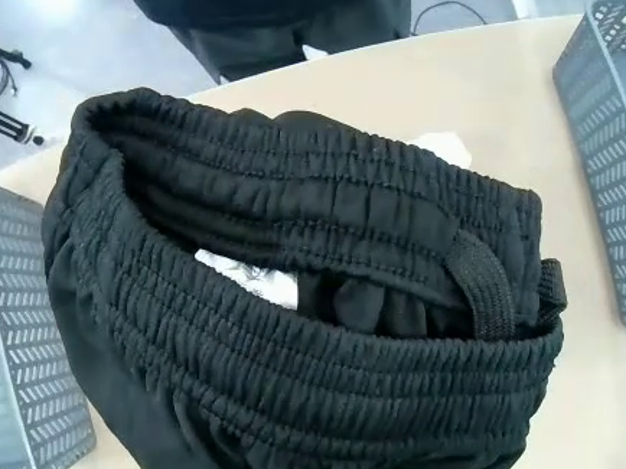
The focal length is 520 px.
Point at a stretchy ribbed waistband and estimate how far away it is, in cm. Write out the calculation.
Pixel: (305, 368)
Endpoints: (272, 445), (331, 126)
Size in the image = √((331 − 272)² + (445 − 126)²) = 324 px
Actual size ≈ 7.0 cm
Depth = focal length × actual size / size in the image = 520 × 7.0 / 324 = 11.2 cm
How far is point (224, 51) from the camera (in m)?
0.642
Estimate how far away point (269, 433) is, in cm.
10.9
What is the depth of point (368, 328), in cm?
11.0
